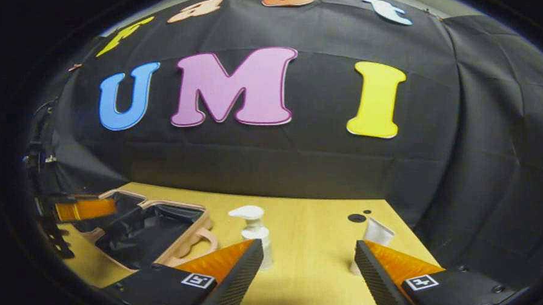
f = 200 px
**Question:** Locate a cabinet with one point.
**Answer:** not in view

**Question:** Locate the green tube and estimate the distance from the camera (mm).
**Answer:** not found

**Question:** How far do you reckon the wooden table seen at (x=307, y=300) is from the spot at pixel (x=421, y=163) in mm? No need to be exact.
**Answer:** 602 mm

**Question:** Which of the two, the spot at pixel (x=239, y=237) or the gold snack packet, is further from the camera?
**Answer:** no gold snack packet in view

**Question:** For this image, is the tapered tube less than 160 mm away from the camera? Write 1 for yes and 0 for no.
**Answer:** 0

